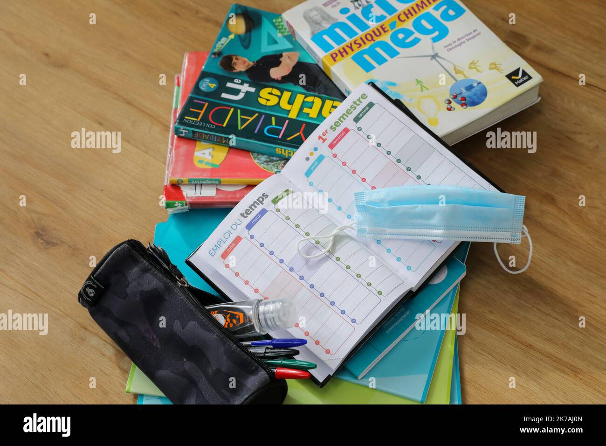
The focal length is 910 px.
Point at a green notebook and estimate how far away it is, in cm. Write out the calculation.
Location: (339, 385)
Edges: (126, 390), (451, 375)
Apparent size = √((451 − 126)² + (390 − 375)²) = 325 px
Physical size ≈ 33.0 cm
Depth = focal length × physical size / apparent size = 910 × 33.0 / 325 = 92.4 cm
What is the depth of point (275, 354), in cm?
90.3
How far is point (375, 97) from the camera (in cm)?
101.5
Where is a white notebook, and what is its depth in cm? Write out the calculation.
Location: (352, 261)
Edges: (272, 334), (412, 120)
Apparent size = √((412 − 272)² + (334 − 120)²) = 256 px
Physical size ≈ 27.1 cm
Depth = focal length × physical size / apparent size = 910 × 27.1 / 256 = 96.3 cm
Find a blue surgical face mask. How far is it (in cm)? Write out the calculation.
Location: (439, 216)
Edges: (306, 238), (523, 218)
Apparent size = √((523 − 306)² + (238 − 218)²) = 218 px
Physical size ≈ 22.5 cm
Depth = focal length × physical size / apparent size = 910 × 22.5 / 218 = 93.9 cm
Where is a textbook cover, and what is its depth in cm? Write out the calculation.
Location: (257, 88)
Edges: (177, 135), (310, 56)
Apparent size = √((310 − 177)² + (135 − 56)²) = 155 px
Physical size ≈ 18.4 cm
Depth = focal length × physical size / apparent size = 910 × 18.4 / 155 = 108.0 cm
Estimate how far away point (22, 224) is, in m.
1.028
